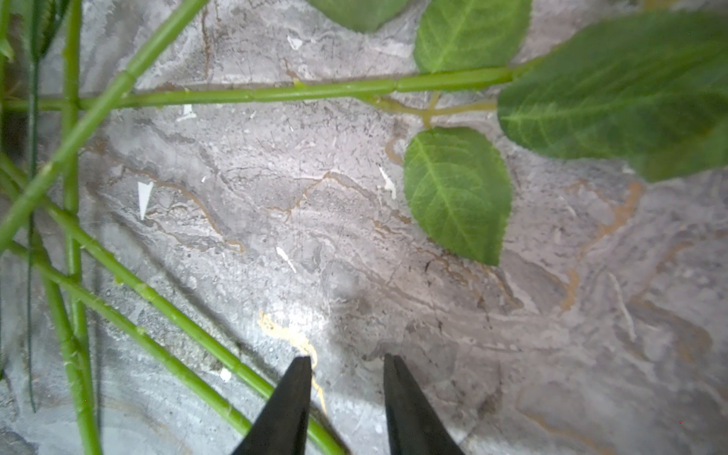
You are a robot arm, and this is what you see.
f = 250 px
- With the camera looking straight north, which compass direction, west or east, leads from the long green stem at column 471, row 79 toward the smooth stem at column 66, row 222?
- West
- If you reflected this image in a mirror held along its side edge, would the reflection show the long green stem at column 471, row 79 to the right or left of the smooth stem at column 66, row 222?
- Left
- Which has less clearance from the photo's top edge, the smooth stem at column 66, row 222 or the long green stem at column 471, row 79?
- The long green stem
